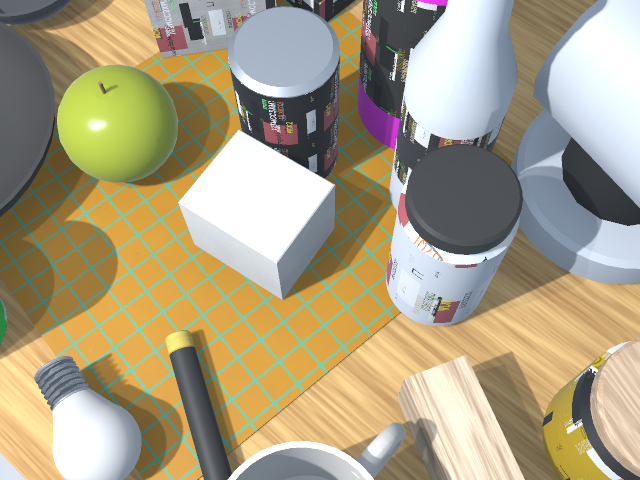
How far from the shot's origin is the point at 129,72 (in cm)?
50.3

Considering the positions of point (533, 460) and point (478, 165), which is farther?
point (533, 460)

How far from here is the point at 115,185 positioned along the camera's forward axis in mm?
545

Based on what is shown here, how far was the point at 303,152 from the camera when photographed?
19.36 inches

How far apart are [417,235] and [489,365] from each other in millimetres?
134

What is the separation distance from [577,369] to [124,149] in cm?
32.4

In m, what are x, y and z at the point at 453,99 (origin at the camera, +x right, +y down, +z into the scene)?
(0.070, -0.073, 0.397)

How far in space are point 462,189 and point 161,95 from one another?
224 millimetres

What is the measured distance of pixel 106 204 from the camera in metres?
0.539

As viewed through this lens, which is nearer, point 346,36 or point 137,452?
point 137,452

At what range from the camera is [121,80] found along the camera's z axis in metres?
0.495

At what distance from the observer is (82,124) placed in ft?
1.597

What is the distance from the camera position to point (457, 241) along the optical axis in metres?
0.383

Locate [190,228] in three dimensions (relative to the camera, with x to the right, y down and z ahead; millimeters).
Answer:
(-85, -8, 498)

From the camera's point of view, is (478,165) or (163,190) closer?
(478,165)

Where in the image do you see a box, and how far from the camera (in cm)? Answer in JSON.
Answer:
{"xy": [260, 213], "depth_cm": 46.3}

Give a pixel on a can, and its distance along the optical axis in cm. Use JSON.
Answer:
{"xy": [289, 84], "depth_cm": 43.2}

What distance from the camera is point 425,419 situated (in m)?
0.425

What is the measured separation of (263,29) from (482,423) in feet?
0.850
